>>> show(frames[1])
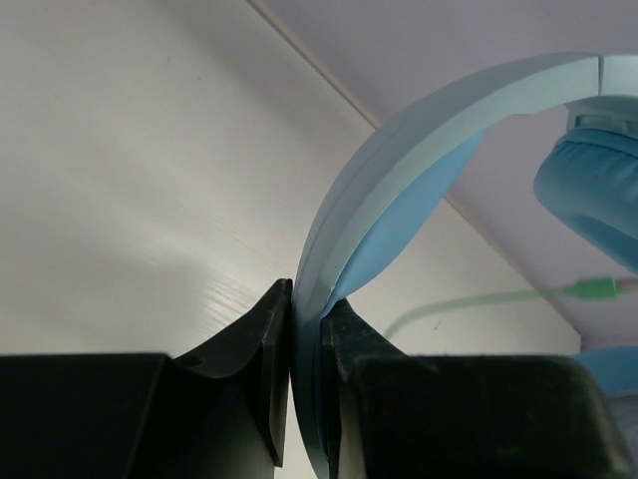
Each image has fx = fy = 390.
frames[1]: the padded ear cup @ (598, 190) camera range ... 4.8 inches
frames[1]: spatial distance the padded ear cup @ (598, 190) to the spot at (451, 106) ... 2.5 inches
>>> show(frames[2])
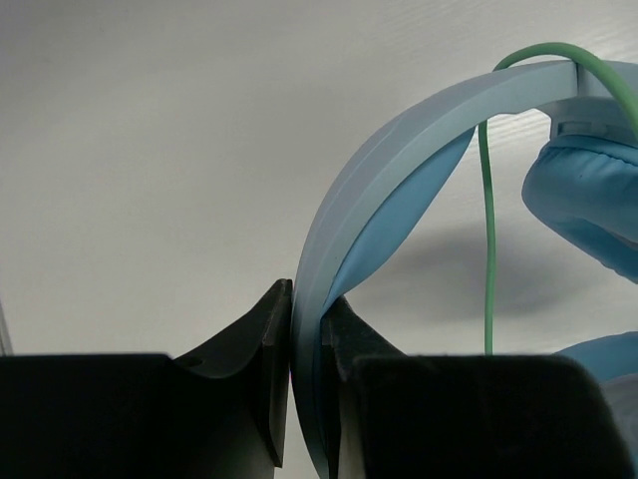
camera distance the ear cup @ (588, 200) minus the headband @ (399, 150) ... 0.9 inches
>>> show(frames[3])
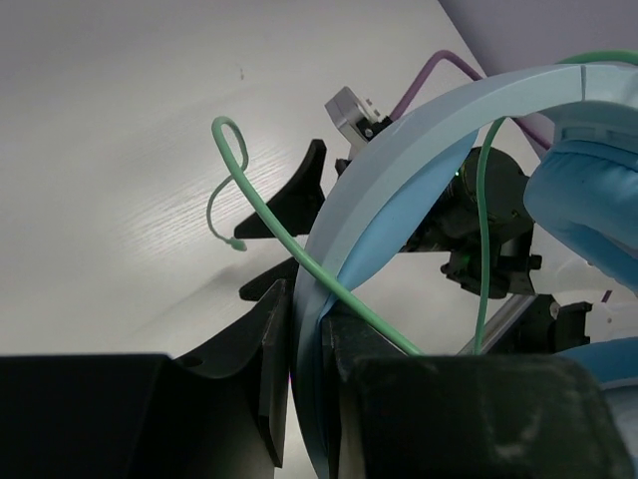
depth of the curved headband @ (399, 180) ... 4.3 inches
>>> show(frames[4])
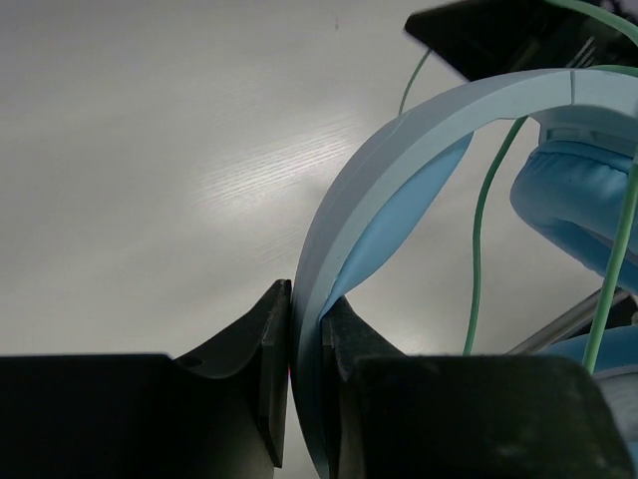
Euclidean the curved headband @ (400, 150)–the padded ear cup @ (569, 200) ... 2.9 inches
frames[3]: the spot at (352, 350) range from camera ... 3.2 inches
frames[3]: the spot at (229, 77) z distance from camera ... 21.2 inches
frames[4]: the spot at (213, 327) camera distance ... 17.2 inches
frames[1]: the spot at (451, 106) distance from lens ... 3.8 inches
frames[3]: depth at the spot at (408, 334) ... 22.0 inches
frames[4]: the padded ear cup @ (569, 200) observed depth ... 5.5 inches
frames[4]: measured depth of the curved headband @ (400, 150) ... 4.3 inches
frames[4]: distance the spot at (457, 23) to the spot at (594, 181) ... 8.8 inches
